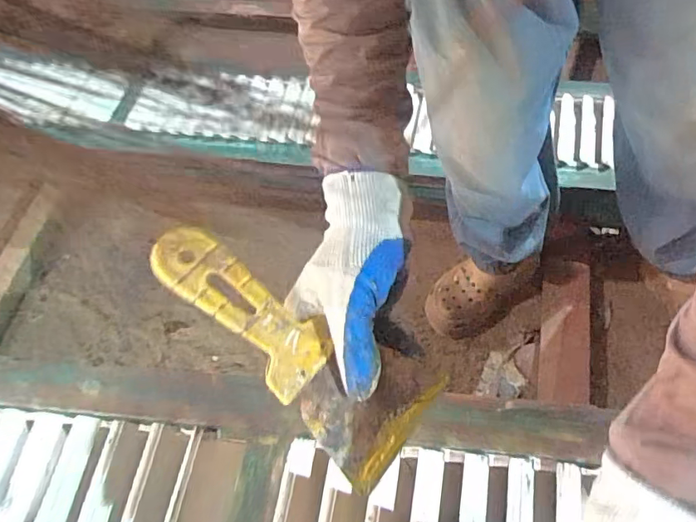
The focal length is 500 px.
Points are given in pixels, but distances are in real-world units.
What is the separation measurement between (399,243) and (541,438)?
25.0 cm

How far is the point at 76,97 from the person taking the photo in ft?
3.91

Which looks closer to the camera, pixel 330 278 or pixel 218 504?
pixel 330 278

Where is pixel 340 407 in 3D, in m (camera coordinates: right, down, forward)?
(-0.002, 0.097, 0.332)

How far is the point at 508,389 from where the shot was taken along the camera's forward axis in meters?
0.89

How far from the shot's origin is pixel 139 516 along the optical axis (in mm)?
491

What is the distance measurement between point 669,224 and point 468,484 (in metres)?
0.56

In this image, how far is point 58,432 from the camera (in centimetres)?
55.3

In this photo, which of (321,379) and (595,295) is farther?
(595,295)

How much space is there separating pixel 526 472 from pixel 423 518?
102mm

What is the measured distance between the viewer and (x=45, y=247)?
4.061ft

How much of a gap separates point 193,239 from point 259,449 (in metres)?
0.26

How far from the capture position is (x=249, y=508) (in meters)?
0.48

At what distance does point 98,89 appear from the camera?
120.7 cm

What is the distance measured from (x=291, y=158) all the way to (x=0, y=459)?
692mm

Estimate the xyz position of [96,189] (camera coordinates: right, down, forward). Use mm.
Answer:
(-553, -156, 1300)

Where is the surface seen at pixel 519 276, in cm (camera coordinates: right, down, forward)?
(34.4, 3.3, 95.7)

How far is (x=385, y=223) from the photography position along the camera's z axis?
331mm

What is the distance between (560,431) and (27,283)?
1150 mm

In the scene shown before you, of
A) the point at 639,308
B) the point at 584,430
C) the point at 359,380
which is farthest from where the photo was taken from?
the point at 639,308

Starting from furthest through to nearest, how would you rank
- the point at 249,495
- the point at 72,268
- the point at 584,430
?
the point at 72,268
the point at 249,495
the point at 584,430

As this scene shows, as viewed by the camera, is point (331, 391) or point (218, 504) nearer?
point (331, 391)

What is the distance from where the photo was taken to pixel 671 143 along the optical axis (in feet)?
1.89
